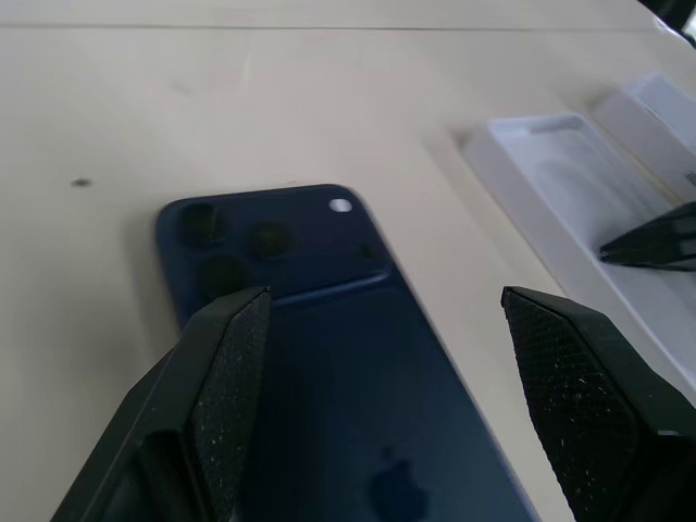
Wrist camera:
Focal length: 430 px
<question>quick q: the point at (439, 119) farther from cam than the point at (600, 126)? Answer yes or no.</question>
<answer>No.</answer>
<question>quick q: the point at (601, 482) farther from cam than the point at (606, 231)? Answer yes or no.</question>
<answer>No.</answer>
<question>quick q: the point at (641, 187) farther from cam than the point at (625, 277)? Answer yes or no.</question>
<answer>Yes.</answer>
